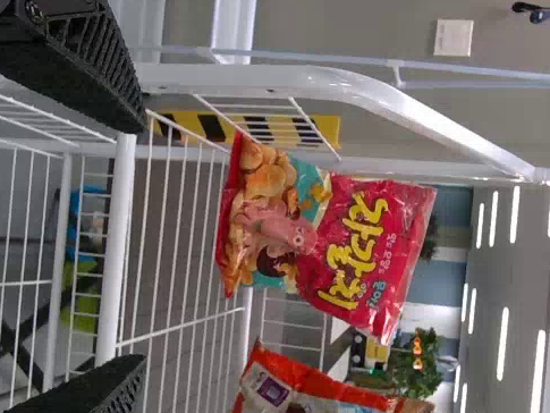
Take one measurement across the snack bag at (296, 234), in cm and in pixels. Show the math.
Physical size ~ 20.8 cm
Edges: (221, 213), (413, 268)
Size in pixels = sqrt((413 - 221)**2 + (268 - 213)**2) = 200 px
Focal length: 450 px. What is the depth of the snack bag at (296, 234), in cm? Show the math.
Distance from the camera = focal length * physical size / size in pixels = 450 * 20.8 / 200 = 46.8 cm
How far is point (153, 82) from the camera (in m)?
0.29
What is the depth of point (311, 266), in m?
0.44
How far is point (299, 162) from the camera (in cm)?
45.4
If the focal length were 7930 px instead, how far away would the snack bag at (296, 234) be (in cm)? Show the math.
Distance from the camera = focal length * physical size / size in pixels = 7930 * 20.8 / 200 = 824.7 cm
